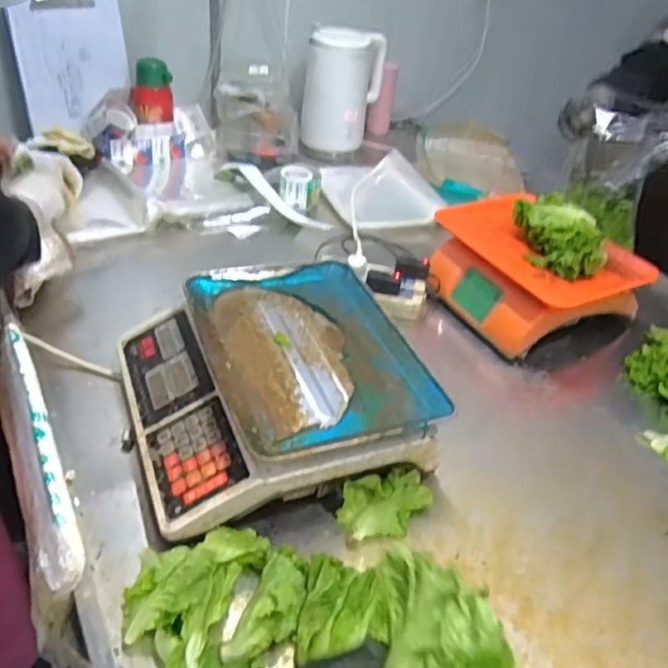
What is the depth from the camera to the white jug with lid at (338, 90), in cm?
142.7
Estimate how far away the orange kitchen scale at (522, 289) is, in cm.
102.3
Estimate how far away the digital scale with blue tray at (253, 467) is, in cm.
75.9
